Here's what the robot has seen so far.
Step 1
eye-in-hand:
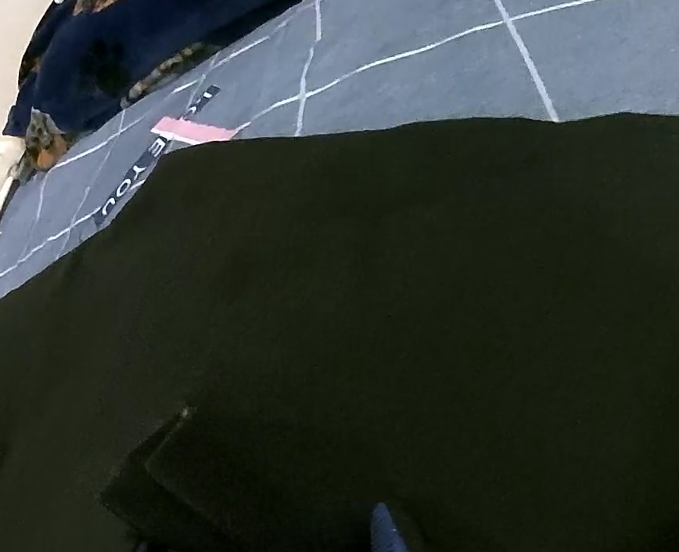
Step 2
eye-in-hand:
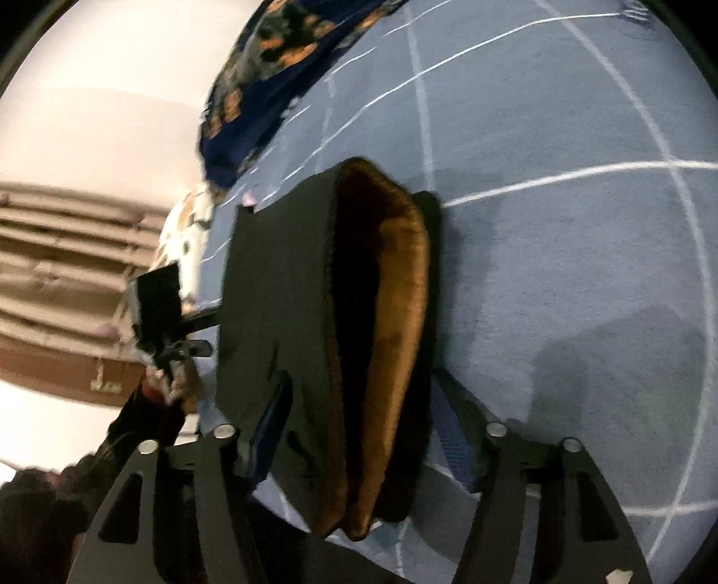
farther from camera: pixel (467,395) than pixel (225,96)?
no
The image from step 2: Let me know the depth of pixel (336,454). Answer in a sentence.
From the lens, pixel (336,454) is about 3.6 in away.
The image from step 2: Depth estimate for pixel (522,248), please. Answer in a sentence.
From the lens, pixel (522,248) is about 3.7 in away.
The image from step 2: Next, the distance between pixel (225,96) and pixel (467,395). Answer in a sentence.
The segment joining pixel (225,96) and pixel (467,395) has a length of 19.3 in.
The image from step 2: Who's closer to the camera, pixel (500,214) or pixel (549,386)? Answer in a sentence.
Pixel (500,214) and pixel (549,386) differ in depth, and the closer of them is pixel (549,386).
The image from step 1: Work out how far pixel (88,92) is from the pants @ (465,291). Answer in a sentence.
The pants @ (465,291) lies at a distance from pixel (88,92) of about 19.2 in.
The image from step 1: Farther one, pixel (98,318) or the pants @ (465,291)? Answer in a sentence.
Between pixel (98,318) and the pants @ (465,291), the more distant from the lens is pixel (98,318).
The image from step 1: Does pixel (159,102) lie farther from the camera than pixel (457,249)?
yes
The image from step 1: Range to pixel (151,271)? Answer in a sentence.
Seen from the camera, pixel (151,271) lies at a depth of 8.9 in.
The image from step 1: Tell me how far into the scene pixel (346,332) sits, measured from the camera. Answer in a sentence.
The estimated depth of pixel (346,332) from the camera is 6.1 in.
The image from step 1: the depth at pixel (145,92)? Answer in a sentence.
Pixel (145,92) is at a depth of 17.7 in.
